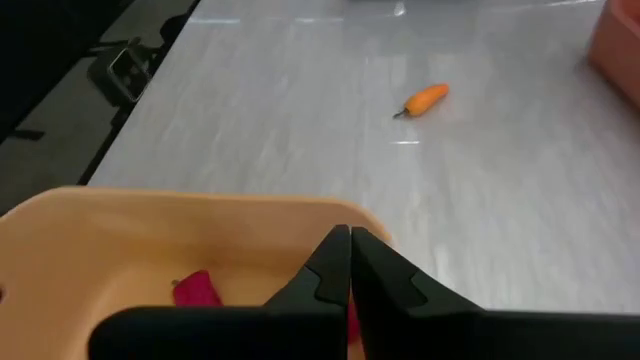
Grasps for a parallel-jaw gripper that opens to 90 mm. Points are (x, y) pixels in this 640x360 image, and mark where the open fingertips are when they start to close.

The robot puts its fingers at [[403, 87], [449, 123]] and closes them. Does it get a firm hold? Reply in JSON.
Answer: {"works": true}

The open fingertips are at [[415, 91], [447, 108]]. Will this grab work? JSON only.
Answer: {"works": true}

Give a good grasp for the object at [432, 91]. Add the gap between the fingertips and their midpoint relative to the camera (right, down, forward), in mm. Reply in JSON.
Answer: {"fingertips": [[413, 92], [442, 114]], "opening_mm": 38, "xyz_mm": [99, -73, 300]}

